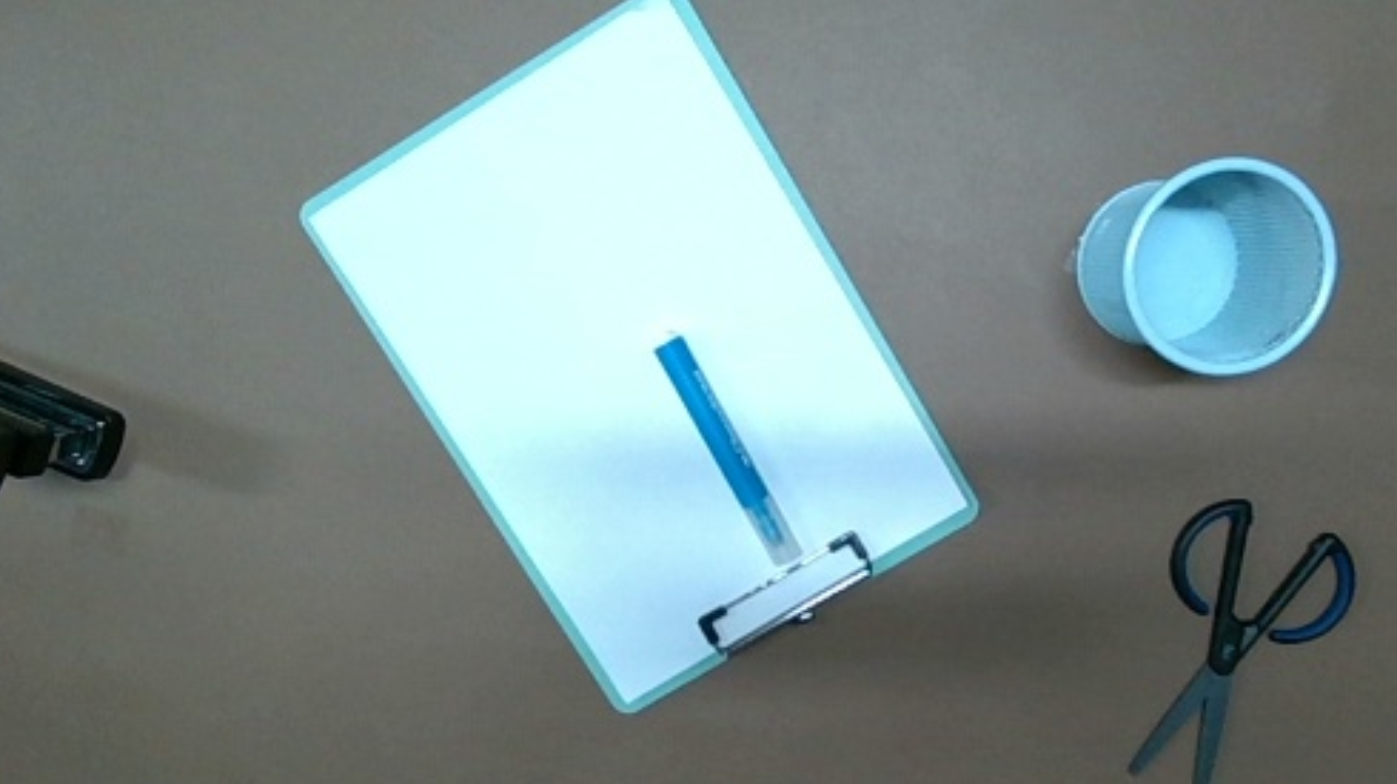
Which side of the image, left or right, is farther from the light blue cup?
Left
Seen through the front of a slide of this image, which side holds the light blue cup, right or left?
Right
